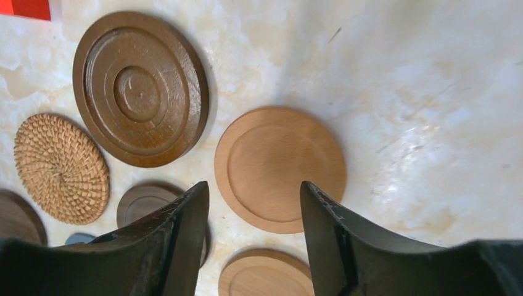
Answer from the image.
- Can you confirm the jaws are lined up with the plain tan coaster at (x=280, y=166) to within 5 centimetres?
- yep
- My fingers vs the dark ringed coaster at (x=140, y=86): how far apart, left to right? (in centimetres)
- left: 8.4 centimetres
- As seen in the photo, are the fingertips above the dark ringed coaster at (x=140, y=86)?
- nope
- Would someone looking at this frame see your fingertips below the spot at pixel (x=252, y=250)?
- nope
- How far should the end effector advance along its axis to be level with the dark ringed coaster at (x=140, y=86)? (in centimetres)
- approx. 7.9 centimetres
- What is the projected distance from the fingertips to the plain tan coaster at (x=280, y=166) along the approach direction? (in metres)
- approx. 0.026 metres
